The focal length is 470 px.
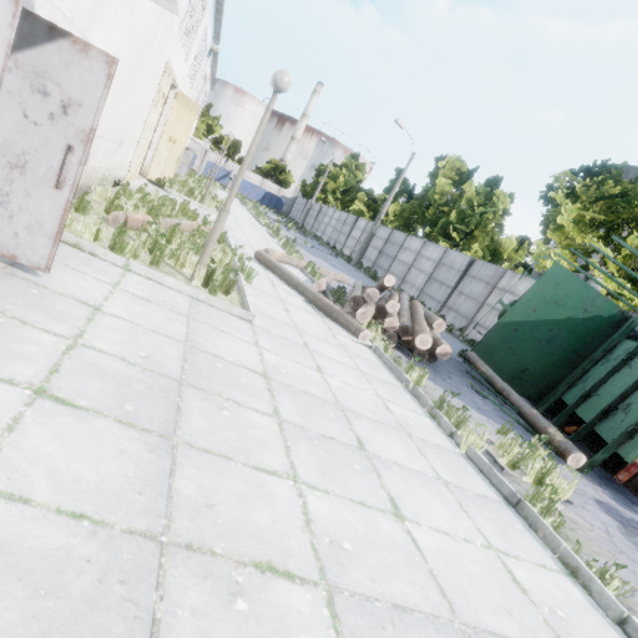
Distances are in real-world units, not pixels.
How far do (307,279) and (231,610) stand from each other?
1409cm

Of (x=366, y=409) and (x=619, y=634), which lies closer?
(x=619, y=634)

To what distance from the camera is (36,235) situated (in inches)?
180

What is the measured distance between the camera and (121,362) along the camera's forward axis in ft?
13.0

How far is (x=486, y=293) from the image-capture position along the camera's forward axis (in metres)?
24.5

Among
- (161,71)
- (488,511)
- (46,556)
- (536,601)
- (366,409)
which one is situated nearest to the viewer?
(46,556)

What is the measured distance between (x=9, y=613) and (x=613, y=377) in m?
12.4

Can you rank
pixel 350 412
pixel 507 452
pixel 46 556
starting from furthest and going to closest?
1. pixel 507 452
2. pixel 350 412
3. pixel 46 556

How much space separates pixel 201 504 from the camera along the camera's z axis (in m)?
2.77

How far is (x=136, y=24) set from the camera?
377 inches

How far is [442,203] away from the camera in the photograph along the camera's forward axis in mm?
38764

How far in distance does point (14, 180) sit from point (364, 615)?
4778mm

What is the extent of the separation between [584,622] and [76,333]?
489cm

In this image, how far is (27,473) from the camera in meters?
2.26

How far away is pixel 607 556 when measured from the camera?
18.5 ft

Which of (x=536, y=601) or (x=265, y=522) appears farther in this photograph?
(x=536, y=601)

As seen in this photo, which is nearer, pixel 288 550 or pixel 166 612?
pixel 166 612

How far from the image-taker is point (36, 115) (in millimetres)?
4293

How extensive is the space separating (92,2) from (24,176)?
12.5 ft

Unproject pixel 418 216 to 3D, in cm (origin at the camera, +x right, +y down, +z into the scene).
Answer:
(779, -813, 4075)

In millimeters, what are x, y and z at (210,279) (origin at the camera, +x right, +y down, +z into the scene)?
(-1844, -636, 7821)

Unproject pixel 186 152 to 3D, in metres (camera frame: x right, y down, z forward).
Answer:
(-10.32, -12.64, 36.57)

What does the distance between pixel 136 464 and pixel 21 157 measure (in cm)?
338
